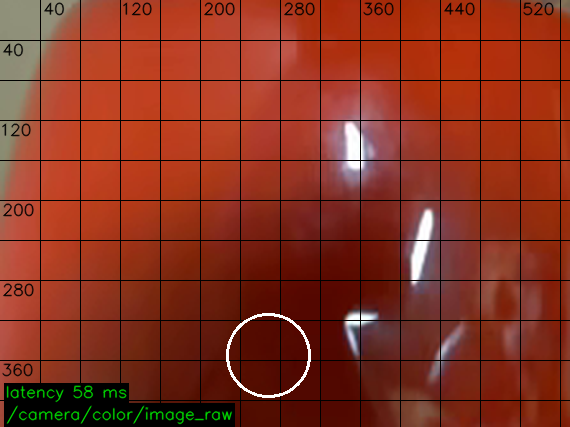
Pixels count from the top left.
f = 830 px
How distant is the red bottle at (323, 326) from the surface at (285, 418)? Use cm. About 0.8 centimetres.
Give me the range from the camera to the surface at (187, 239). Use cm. About 6.8 centimetres.
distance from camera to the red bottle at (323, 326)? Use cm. About 6.6 centimetres.
